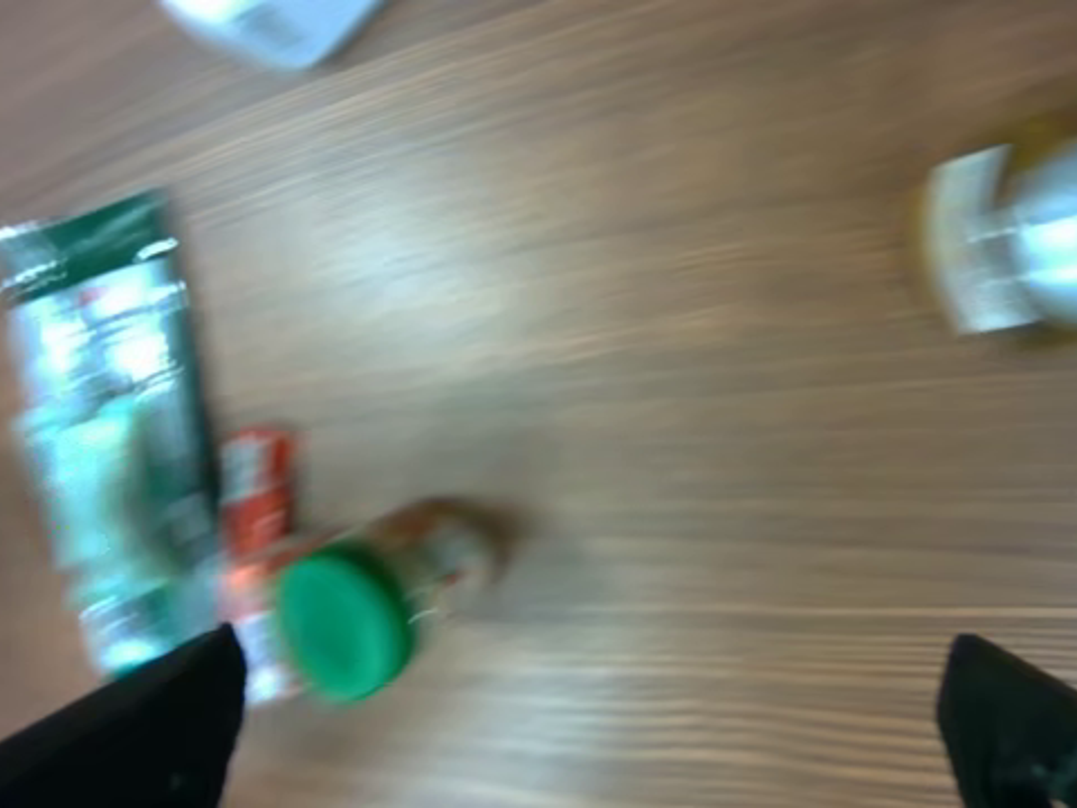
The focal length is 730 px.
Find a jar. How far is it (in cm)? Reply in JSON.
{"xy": [398, 571], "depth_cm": 30.2}
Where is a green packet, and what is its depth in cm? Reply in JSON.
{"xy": [113, 429], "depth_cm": 39.7}
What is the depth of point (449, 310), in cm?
34.9
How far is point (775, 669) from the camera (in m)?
0.321
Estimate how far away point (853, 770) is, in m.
0.316
